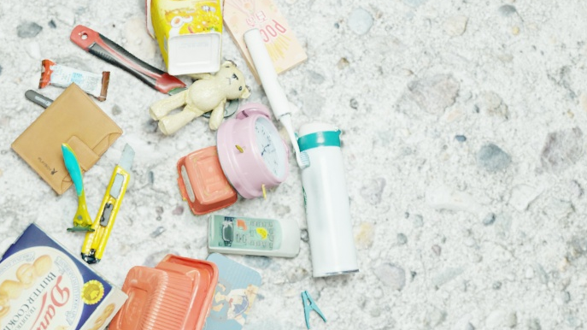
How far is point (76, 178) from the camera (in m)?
1.091
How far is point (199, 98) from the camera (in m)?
1.099
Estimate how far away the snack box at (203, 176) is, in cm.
112.4
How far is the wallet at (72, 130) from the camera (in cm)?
112.9
